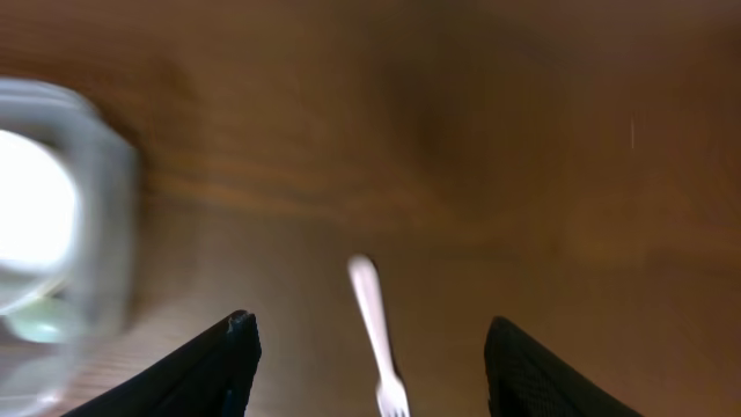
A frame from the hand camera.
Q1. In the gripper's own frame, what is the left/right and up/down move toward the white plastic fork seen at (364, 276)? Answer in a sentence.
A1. Aligning the claw with the white plastic fork seen at (364, 276) in the tool frame takes 0.2 in to the left and 4.8 in down.

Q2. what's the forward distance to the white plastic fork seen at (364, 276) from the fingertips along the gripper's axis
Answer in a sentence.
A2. In the gripper's forward direction, the gap from the tips to the white plastic fork seen at (364, 276) measures 8.1 in.

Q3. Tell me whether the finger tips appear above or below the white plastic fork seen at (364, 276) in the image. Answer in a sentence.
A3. The finger tips appear below the white plastic fork seen at (364, 276) in the image.

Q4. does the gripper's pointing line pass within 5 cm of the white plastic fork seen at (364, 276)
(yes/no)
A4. no

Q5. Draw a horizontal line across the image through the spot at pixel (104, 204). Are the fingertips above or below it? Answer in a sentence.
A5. The fingertips appear below the spot at pixel (104, 204) in the image.

